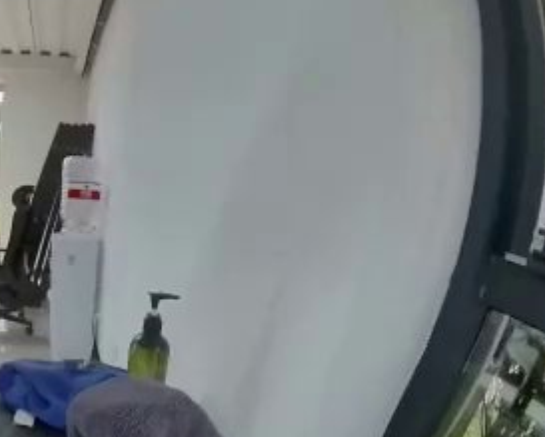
the depth at the spot at pixel (4, 350)? No need to be exact. about 5 ft
Estimate depth: the spot at pixel (6, 104). No need to be exact. about 9 ft
depth from camera for the spot at pixel (90, 164)
No need to be exact. about 5 ft
in the picture how much farther away the spot at pixel (10, 336) is than the spot at pixel (396, 242)
No need to be exact. about 4 ft
When you look at this picture and think about how far things are from the camera, which would you say is nearer, the spot at pixel (410, 268) or the spot at pixel (272, 170)? the spot at pixel (410, 268)
Let me check the distance from the spot at pixel (10, 336) to the spot at pixel (272, 170). No need to be exact. about 8 ft
